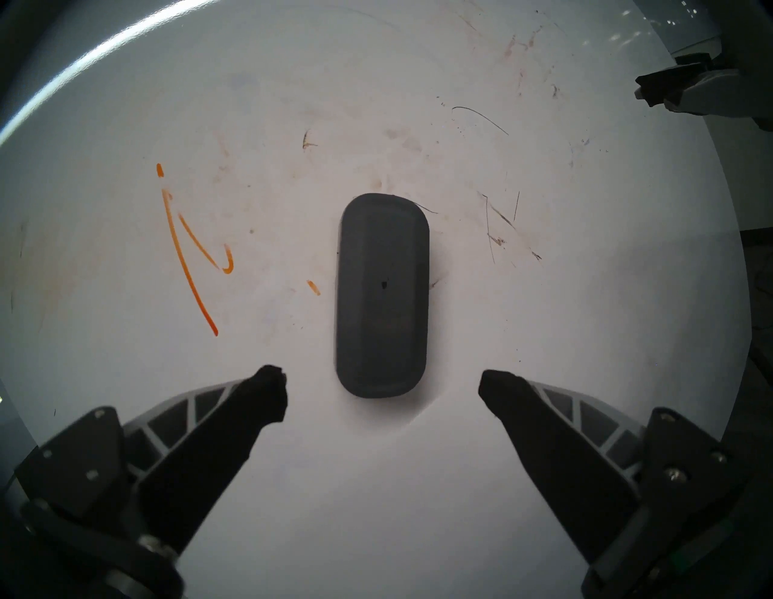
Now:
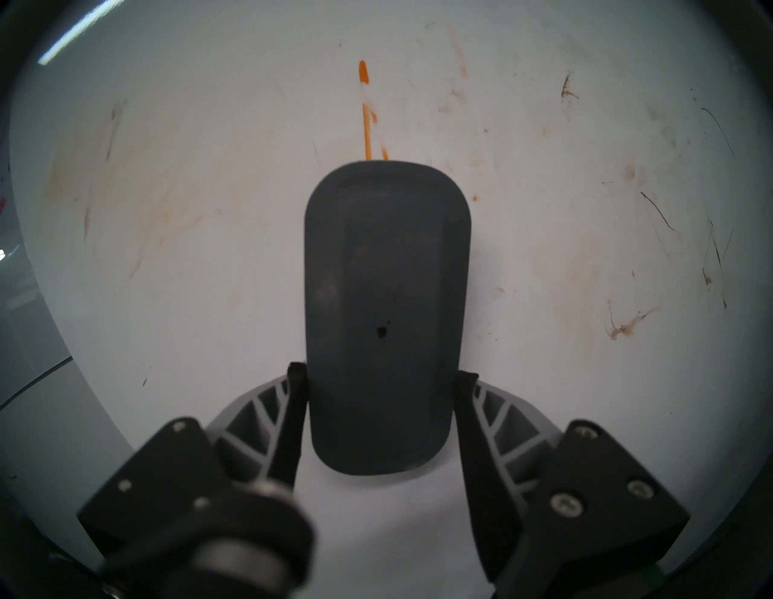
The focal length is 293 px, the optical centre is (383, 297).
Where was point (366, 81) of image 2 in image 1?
[162, 175]
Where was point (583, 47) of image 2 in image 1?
[317, 106]
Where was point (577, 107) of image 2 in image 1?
[317, 152]
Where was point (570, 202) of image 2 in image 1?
[328, 217]
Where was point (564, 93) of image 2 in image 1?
[305, 145]
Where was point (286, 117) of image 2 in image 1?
[117, 209]
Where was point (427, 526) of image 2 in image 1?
[311, 515]
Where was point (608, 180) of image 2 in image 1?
[358, 195]
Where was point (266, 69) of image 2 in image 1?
[103, 183]
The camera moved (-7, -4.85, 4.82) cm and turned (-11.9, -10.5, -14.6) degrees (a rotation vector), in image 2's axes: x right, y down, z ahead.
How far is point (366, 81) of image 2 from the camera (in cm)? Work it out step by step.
In image 1: (162, 175)
Lens distortion: too large to triangulate
Estimated depth ~ 10.5 cm
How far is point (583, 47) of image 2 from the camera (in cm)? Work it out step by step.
In image 1: (317, 106)
Lens distortion: too large to triangulate
Estimated depth ~ 10.9 cm
